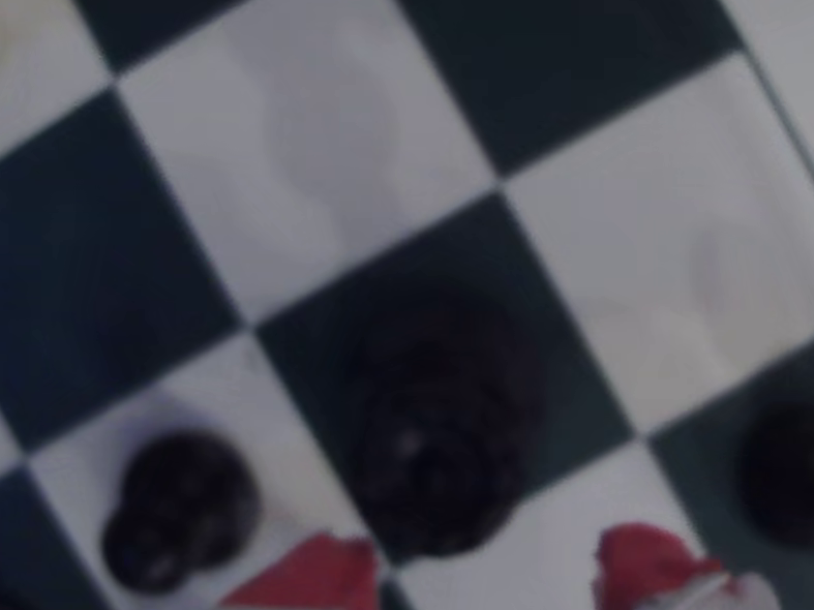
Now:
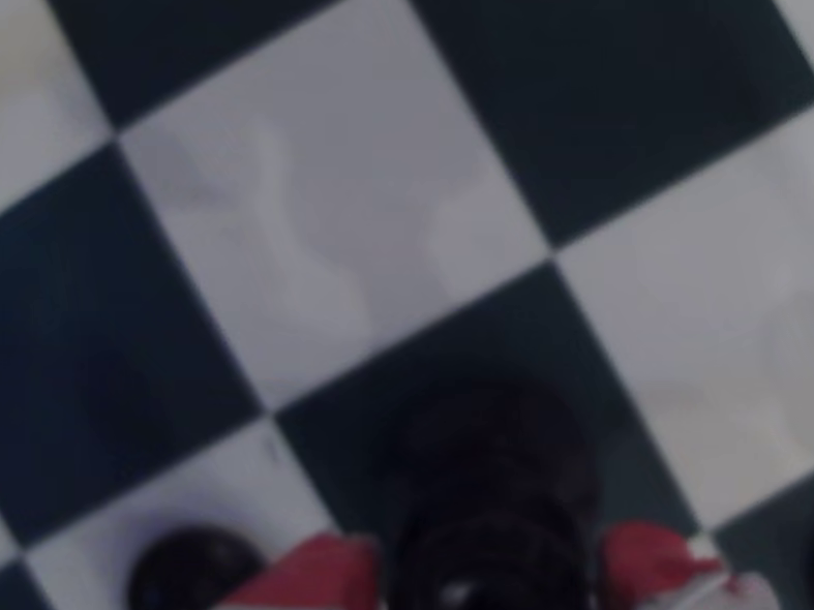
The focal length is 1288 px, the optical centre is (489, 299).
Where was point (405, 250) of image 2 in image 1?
[369, 181]
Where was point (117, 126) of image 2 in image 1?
[116, 72]
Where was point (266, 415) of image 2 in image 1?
[246, 328]
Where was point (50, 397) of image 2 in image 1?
[52, 314]
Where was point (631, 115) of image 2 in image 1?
[569, 62]
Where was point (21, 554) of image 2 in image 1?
[24, 460]
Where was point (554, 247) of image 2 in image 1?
[501, 178]
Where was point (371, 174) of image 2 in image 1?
[340, 114]
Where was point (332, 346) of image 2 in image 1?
[304, 266]
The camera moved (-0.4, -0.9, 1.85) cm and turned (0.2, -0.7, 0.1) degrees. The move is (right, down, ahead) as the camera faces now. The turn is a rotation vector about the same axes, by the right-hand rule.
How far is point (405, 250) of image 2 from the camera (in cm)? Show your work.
In image 1: (369, 181)
Lens distortion: small
With the camera's turn undone = (369, 181) rotated by (-0.2, 0.7, -0.1) degrees = (385, 186)
Parallax in y = 186 - 250 = -64 px
Pixels from centre = 186 - 299 = -113 px
Depth = (focal length × move down - pixels from centre × move ahead) / parallax = (1288 × (-0.9) - (-113) × 1.85) / (-64) = (-1159.2 - (-209.05)) / (-64) = -950.15 / (-64) = 14.8 cm
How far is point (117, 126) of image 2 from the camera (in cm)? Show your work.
In image 1: (116, 72)
Lens distortion: too large to triangulate
Depth ≈ 14.5 cm
